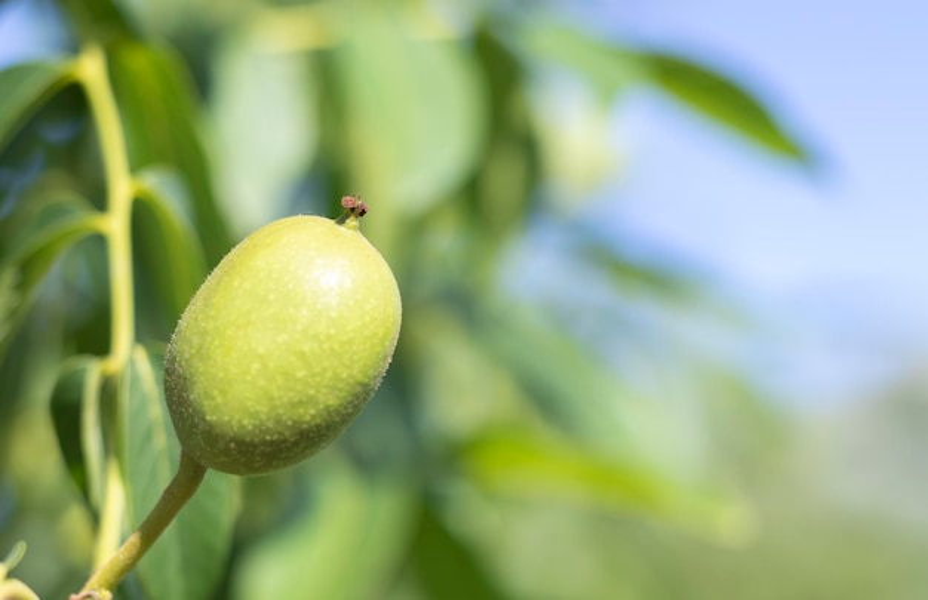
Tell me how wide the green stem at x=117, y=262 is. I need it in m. About 0.004 m
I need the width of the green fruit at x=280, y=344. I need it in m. About 0.026 m
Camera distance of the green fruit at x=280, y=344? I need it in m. About 0.267 m
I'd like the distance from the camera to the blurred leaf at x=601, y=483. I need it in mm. About 526 mm
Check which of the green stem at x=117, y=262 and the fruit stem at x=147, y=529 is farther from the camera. The green stem
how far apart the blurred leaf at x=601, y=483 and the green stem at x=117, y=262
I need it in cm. About 19.5 cm
